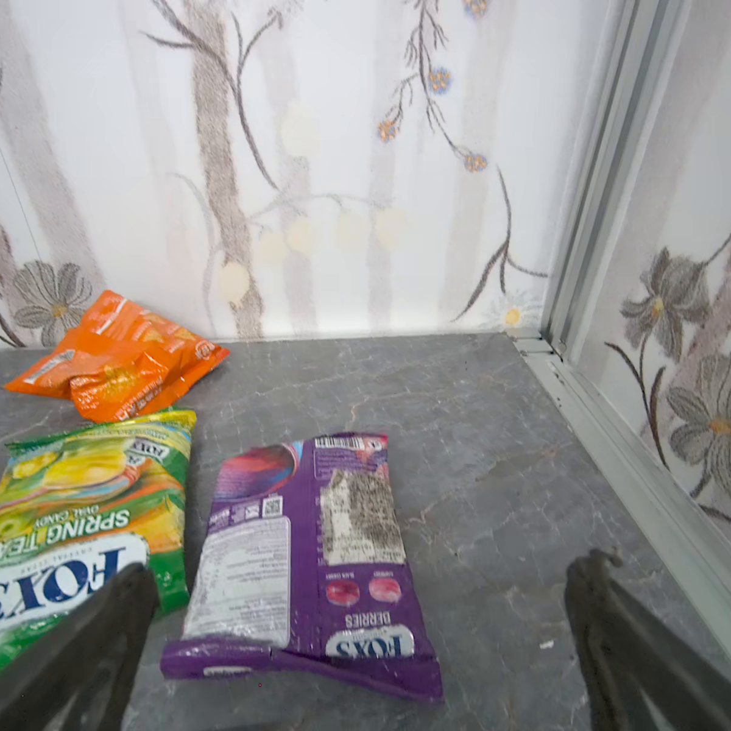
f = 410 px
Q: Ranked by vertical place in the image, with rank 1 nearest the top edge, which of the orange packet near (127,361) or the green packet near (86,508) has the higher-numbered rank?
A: the green packet
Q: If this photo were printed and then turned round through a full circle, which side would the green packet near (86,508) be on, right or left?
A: left
